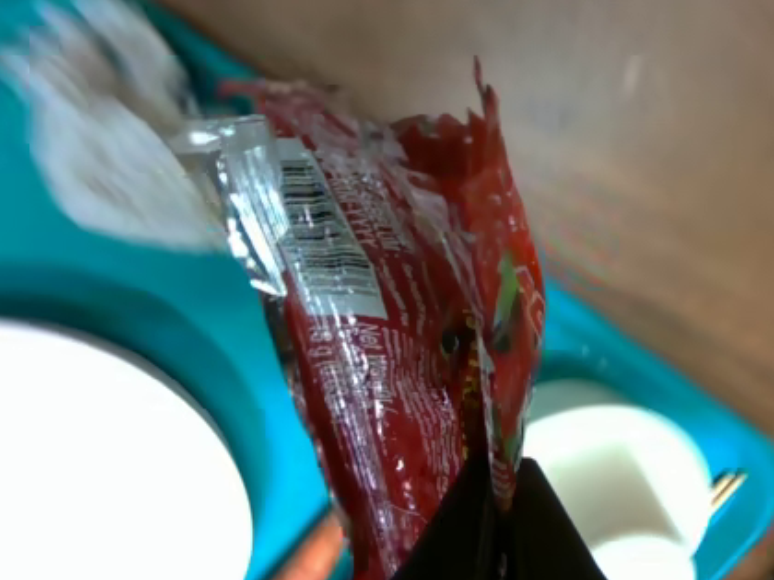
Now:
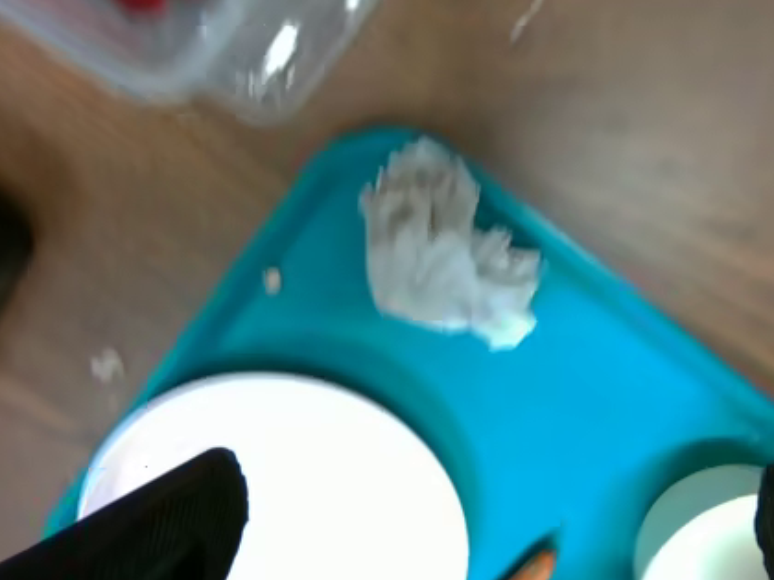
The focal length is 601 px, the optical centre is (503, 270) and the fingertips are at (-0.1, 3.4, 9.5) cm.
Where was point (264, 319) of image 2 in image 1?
out of view
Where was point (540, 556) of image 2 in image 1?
[319, 532]
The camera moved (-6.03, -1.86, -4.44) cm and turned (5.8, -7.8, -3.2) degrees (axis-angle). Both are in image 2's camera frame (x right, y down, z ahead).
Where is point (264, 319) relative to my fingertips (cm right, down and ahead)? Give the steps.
Match in image 1: out of view, so can't triangulate
Depth: about 28.3 cm
Right of the camera = (x - centre x) * depth / focal length = (264 - 503) * 28.3 / 601 = -11.3 cm
Down from the camera = (y - centre y) * depth / focal length = (319 - 270) * 28.3 / 601 = 2.3 cm
From the fingertips = (right, down, depth) - fingertips = (-11.3, 2.3, 28.3) - (-0.1, 3.4, 9.5) = (-11.2, -1.1, 18.8) cm
Would the fingertips close on that exact spot? no
